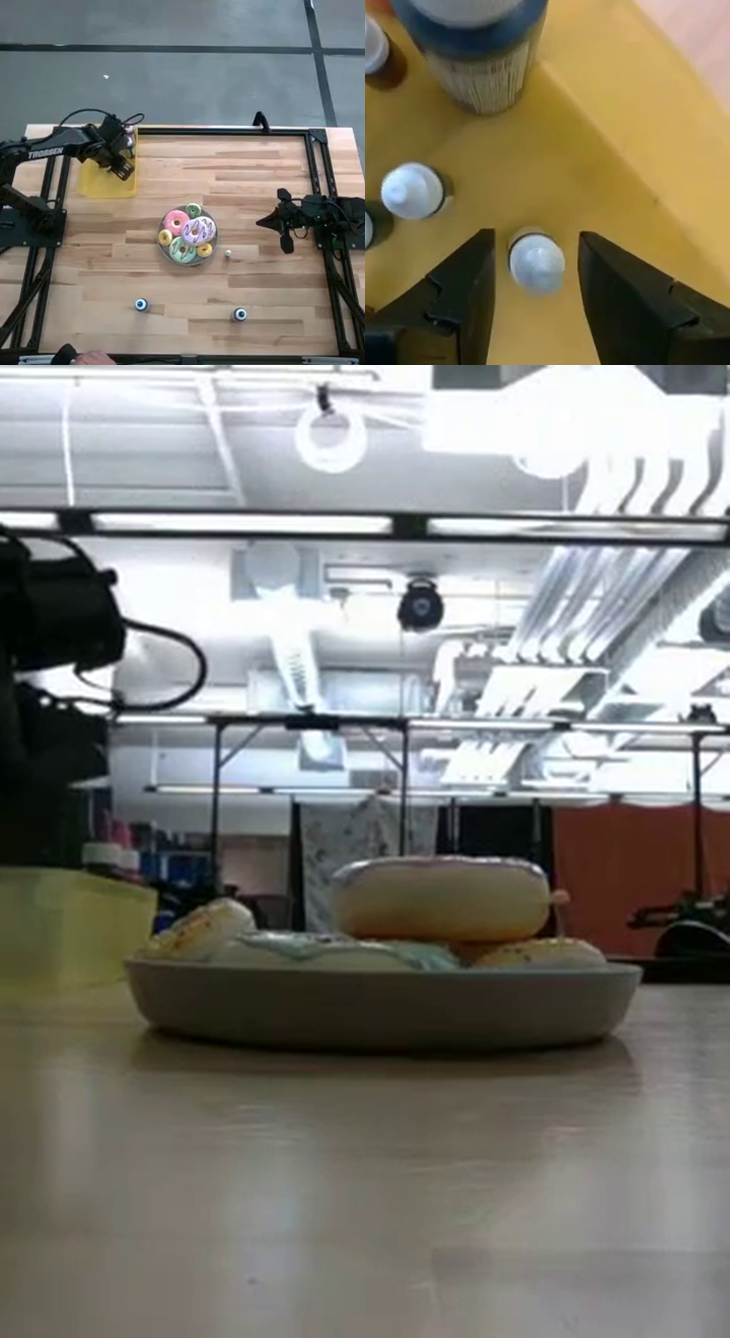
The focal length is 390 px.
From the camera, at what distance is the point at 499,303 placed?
0.505ft

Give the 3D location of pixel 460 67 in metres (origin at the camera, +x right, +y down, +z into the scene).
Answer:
(-0.020, -0.027, 0.089)

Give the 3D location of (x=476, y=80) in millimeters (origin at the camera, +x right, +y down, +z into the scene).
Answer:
(-19, -26, 99)

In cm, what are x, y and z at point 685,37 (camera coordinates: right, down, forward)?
(5.5, -5.8, 16.1)

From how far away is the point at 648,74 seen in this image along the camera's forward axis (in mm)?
159

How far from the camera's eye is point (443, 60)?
8.5cm

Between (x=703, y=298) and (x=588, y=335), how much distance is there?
3.73 inches

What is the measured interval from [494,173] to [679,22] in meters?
0.10

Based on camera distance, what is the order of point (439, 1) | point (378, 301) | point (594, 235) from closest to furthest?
point (439, 1)
point (594, 235)
point (378, 301)

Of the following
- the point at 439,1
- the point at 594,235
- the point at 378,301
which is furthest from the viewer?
the point at 378,301

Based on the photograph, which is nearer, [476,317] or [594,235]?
[476,317]

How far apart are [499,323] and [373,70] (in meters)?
0.11

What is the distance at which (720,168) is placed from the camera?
0.532ft

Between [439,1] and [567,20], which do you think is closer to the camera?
[439,1]

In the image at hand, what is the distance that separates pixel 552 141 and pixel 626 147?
0.097 ft

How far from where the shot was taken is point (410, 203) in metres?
0.11

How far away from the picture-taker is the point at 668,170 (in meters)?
0.16

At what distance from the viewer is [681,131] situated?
0.527 ft

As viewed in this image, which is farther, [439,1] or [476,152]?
[476,152]

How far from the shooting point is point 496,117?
0.15 metres

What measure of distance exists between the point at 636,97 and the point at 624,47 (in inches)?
0.82

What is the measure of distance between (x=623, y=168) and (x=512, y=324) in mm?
77

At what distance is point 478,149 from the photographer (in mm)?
153
